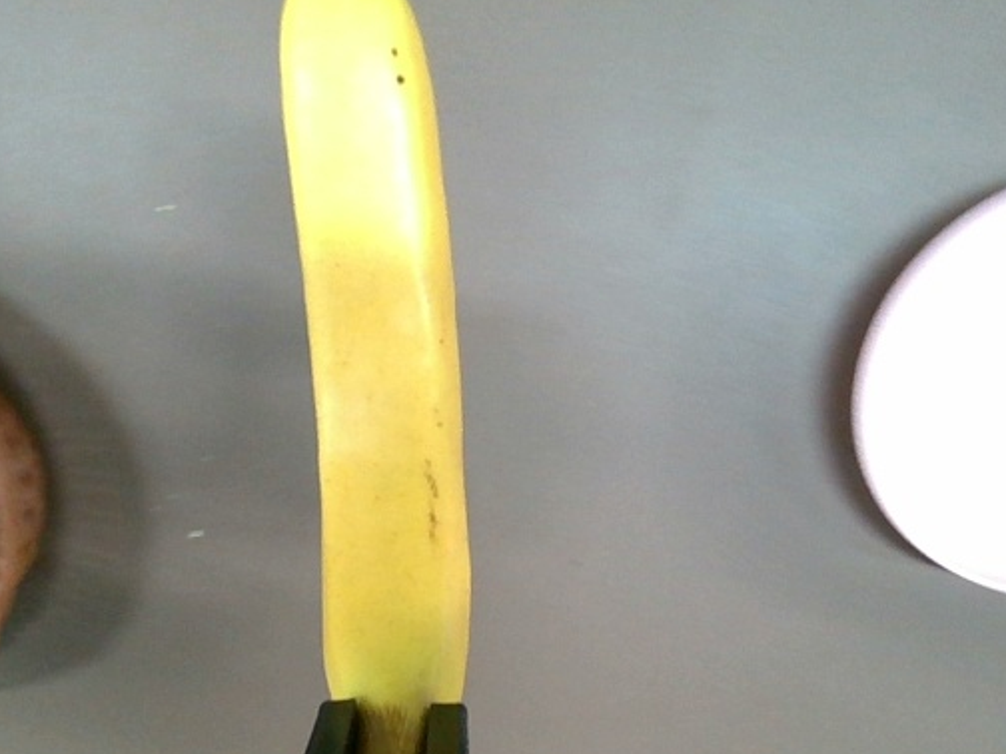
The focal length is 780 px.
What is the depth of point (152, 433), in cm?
43.5
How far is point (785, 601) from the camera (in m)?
0.41
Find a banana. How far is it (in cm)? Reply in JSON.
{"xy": [362, 130], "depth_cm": 13.3}
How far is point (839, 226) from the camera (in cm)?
36.5
